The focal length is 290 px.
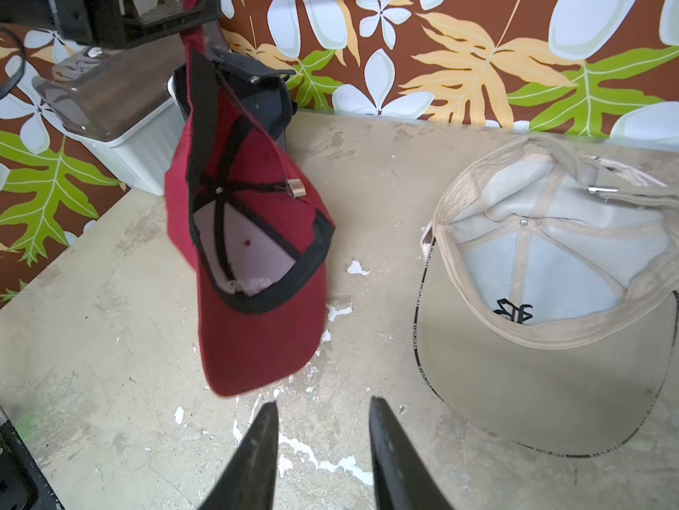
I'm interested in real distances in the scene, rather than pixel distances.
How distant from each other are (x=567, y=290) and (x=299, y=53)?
0.623 m

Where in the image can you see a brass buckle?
(295, 188)

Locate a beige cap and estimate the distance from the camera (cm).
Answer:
[555,352], 25.5 cm

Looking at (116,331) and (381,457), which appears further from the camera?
(116,331)

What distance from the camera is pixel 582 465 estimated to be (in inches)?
10.00

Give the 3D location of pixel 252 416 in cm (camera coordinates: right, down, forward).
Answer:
(-9.8, 16.8, 31.3)

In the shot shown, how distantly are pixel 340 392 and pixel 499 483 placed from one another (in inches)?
6.09

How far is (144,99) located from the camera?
1.600 feet

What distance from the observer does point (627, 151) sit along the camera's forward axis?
439mm

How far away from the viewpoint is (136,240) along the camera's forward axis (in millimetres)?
510

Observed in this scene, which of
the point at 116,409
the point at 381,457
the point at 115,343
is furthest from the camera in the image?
the point at 115,343

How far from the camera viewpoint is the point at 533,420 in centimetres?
24.2

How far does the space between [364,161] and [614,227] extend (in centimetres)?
34.4

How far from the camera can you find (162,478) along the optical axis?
0.292 meters

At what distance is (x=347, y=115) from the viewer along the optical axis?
0.674 metres

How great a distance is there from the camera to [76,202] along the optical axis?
0.573m

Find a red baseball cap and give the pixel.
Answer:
[251,336]

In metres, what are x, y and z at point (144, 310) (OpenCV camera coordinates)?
(-0.301, 0.079, 0.419)

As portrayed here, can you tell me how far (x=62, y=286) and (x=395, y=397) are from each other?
0.587 metres

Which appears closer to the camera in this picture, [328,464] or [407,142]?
[328,464]
